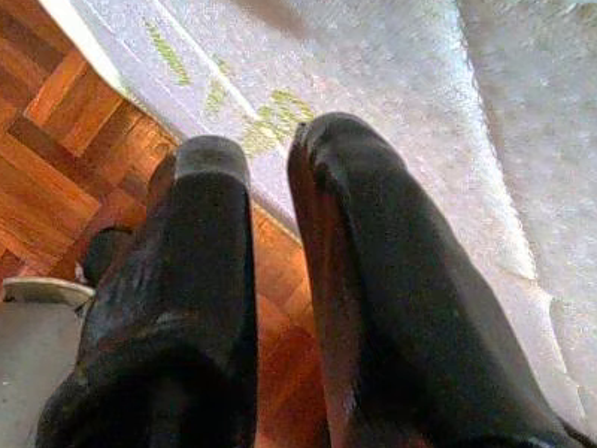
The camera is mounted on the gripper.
Estimate the camera's range to the mattress at x=415, y=18. Tell me briefly.

The estimated depth of the mattress at x=415, y=18 from the camera is 0.100 metres.

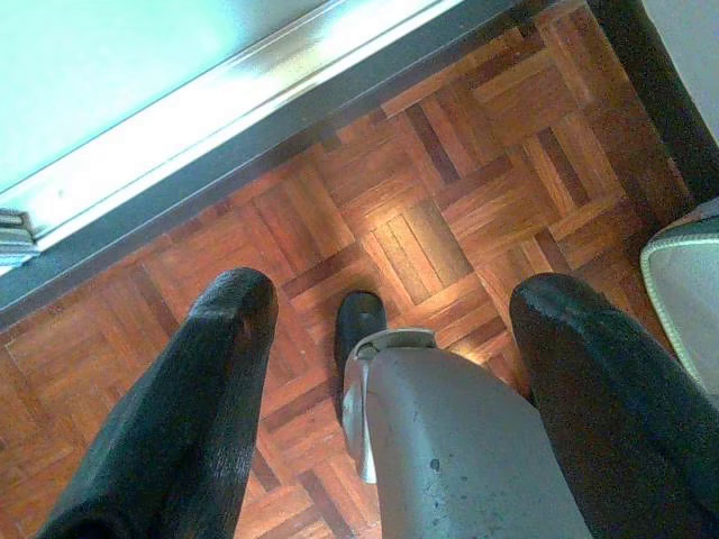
Estimate the camera's range to the metal floor track at x=226, y=106. Tell me briefly.

The estimated depth of the metal floor track at x=226, y=106 from the camera is 0.505 metres.

